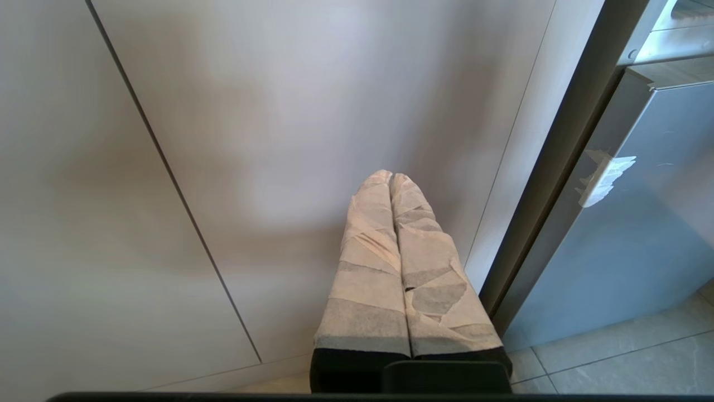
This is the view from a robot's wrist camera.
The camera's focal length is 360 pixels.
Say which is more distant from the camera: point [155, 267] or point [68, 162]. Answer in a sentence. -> Point [155, 267] is the more distant one.
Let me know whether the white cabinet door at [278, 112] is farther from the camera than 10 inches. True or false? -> True.
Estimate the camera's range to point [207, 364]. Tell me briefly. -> About 31.3 inches.
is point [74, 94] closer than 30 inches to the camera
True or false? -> True.
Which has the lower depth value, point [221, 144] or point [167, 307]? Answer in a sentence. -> That would be point [221, 144].
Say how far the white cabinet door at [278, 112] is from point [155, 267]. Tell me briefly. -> 12.3 inches or so.
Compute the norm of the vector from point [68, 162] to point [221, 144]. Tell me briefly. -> Around 6.2 inches.
